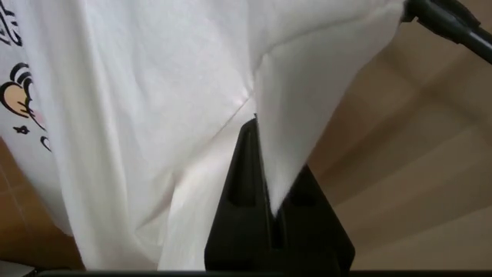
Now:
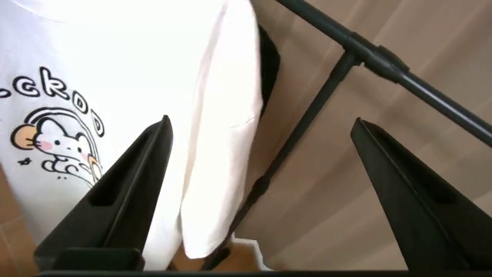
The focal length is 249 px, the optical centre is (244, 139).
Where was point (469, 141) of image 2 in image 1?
out of view
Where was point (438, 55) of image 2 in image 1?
out of view
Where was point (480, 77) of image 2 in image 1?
out of view
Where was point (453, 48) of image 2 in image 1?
out of view
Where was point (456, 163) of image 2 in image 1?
out of view
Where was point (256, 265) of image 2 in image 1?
hidden
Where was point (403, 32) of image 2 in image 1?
out of view
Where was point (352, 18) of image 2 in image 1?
out of view
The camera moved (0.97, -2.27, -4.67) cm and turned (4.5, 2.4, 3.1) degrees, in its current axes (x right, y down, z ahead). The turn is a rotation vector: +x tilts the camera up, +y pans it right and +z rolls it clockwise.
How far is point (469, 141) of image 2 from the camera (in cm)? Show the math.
In image 1: out of view, so can't triangulate
Depth by eye ~ 47.4 cm
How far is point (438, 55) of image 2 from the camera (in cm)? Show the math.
In image 1: out of view, so can't triangulate
Depth by eye ~ 45.9 cm
